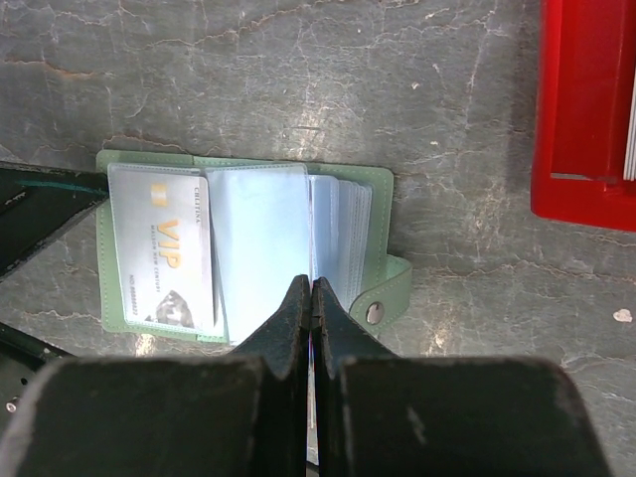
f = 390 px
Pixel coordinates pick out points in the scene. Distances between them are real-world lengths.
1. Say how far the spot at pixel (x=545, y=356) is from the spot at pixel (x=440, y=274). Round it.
About 0.06 meters.
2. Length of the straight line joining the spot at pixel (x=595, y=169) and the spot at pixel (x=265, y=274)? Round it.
I'd say 0.14 meters.
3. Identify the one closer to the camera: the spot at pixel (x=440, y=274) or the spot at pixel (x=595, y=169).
the spot at pixel (x=595, y=169)
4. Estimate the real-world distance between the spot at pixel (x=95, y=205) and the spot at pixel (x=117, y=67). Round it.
About 0.07 meters apart.
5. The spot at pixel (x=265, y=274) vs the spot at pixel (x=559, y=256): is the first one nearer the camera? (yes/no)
no
